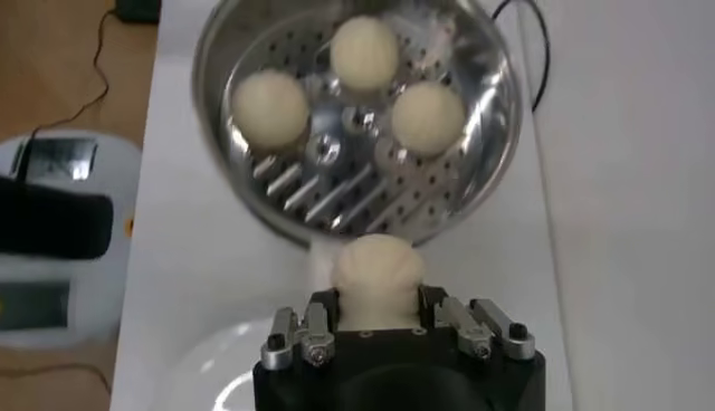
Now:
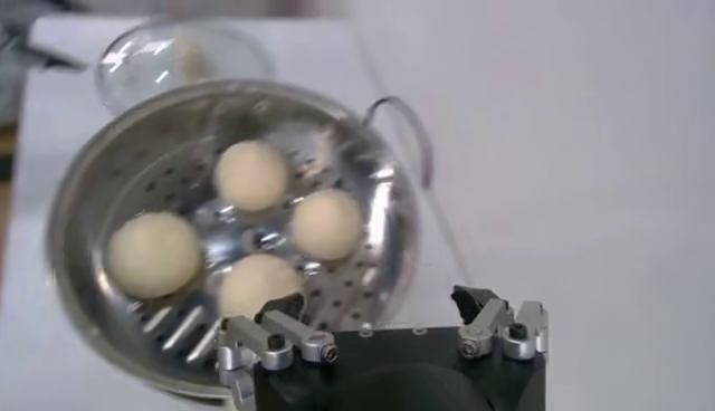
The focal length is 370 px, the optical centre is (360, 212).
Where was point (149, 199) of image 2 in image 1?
[270, 58]
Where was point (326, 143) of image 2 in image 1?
[443, 35]
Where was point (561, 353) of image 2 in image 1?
[620, 302]
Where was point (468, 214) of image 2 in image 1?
[572, 146]
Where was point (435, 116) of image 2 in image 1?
[573, 27]
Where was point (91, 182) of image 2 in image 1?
[226, 32]
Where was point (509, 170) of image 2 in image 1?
[640, 105]
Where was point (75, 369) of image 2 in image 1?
[193, 193]
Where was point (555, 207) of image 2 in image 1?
[679, 157]
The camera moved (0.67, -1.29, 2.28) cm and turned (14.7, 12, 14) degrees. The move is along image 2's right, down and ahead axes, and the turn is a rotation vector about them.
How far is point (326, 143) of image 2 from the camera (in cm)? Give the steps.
Match in image 1: (443, 35)
Lens distortion: small
With the camera's turn undone = (443, 35) rotated by (-14.7, -12, -14) degrees = (331, 138)
Disparity in x = 331 − 326 = 5 px, too small to triangulate
Depth ≈ 41.4 cm
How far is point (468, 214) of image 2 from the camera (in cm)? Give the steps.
Match in image 1: (572, 146)
Lens distortion: small
With the camera's turn undone = (572, 146) rotated by (-14.7, -12, -14) degrees = (467, 207)
Disparity in y = 207 − 214 = -7 px, too small to triangulate
Depth ≈ 56.0 cm
